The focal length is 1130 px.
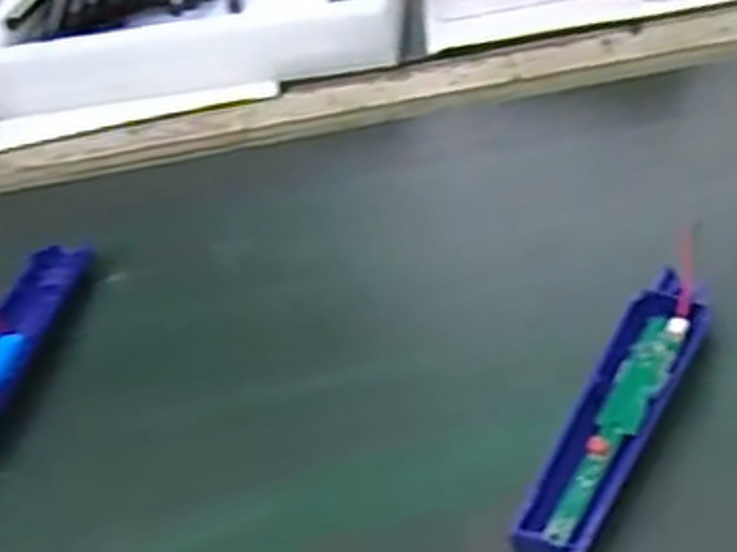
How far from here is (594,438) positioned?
497 mm

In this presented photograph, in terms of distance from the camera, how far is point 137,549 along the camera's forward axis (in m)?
0.641

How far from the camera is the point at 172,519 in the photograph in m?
0.649

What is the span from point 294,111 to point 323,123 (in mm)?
24

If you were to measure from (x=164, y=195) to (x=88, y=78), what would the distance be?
0.138 meters

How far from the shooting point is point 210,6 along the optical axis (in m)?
0.842

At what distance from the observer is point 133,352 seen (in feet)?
2.120

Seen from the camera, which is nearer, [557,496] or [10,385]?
[557,496]

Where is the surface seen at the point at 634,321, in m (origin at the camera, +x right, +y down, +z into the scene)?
(0.131, 0.023, 0.540)

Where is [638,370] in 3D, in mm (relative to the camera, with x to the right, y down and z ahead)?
(128, 45, 521)

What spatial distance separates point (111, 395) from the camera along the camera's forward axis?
639mm

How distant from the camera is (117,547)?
638mm

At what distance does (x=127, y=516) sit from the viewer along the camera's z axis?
640 mm

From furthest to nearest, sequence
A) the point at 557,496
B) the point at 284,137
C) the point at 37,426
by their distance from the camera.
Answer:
1. the point at 284,137
2. the point at 37,426
3. the point at 557,496

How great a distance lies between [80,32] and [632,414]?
1.670ft

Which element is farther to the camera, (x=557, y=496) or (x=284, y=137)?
(x=284, y=137)

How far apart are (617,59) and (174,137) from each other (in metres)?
0.297

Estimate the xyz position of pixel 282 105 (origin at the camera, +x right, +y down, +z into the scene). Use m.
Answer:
(-0.054, -0.113, 0.762)

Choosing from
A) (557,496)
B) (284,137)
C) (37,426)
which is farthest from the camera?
(284,137)

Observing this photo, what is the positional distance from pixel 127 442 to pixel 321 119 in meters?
0.241

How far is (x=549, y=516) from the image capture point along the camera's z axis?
0.474m

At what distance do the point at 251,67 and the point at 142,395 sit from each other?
0.255 metres
